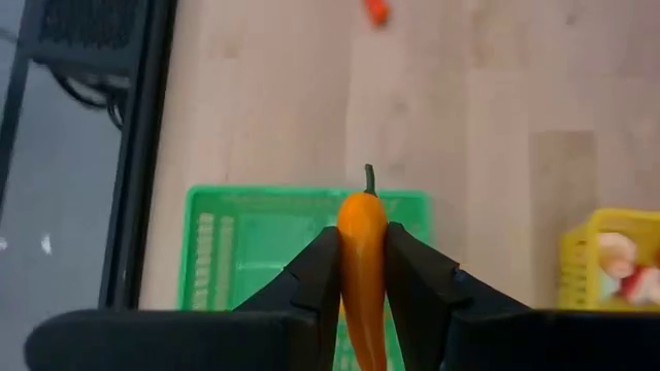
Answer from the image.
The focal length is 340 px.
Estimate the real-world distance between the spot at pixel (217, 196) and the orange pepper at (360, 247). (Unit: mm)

It's about 150mm.

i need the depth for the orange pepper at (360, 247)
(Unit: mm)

The orange pepper at (360, 247) sits about 96mm away.

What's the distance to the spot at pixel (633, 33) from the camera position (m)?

0.257m.

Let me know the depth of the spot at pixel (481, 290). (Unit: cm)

It's roughly 6.5cm from the lens.

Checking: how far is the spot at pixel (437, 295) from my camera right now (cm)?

6.4cm from the camera.

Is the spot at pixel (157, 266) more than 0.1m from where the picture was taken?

Yep.

